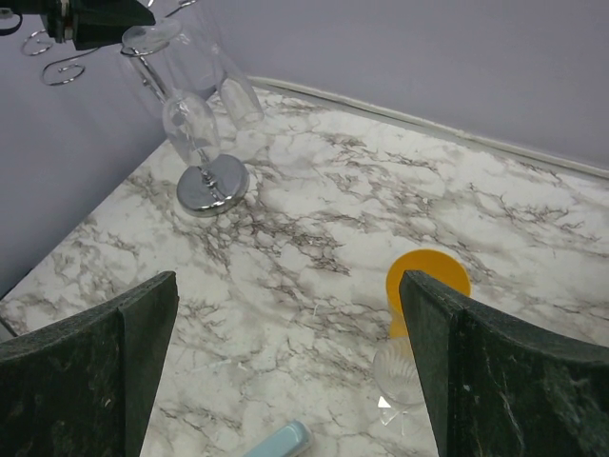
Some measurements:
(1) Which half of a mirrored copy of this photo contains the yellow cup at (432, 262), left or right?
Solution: Left.
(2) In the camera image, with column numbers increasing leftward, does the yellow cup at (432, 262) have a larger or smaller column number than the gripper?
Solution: Smaller.
